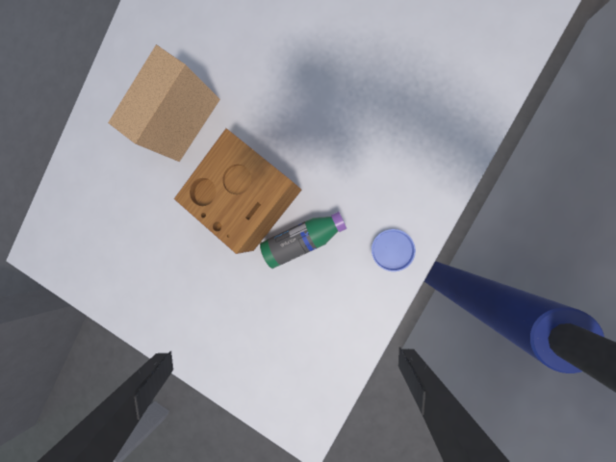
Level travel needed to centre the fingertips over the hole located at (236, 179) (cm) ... 19.0 cm
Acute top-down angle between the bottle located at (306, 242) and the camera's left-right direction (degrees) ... 25 deg
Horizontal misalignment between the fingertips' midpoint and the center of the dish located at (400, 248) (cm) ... 9.2 cm
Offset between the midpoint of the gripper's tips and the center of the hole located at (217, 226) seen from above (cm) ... 17.9 cm
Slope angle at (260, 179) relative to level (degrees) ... 0 deg
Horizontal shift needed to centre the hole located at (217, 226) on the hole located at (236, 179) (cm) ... 7.4 cm
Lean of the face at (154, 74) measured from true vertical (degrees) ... 90 deg
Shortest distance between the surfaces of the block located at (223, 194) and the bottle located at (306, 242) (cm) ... 0.7 cm
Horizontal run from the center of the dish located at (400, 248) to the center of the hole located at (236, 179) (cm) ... 24.8 cm
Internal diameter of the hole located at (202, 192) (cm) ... 4.2 cm
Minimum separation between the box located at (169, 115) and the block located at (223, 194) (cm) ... 7.8 cm
